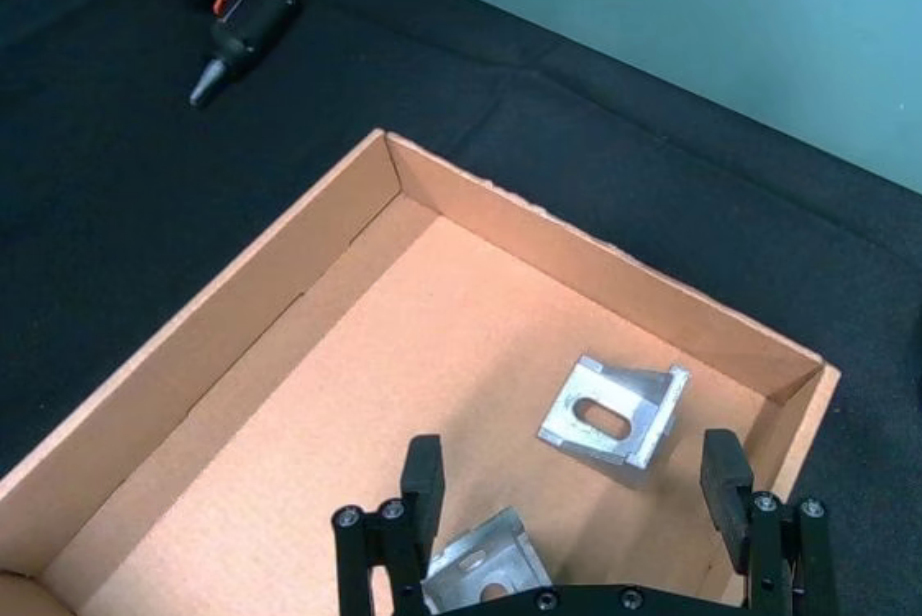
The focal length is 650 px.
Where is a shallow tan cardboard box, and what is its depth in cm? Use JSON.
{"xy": [414, 301], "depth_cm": 27.2}
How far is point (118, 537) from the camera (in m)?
0.22
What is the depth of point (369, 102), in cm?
34.2
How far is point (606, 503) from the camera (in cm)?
22.4
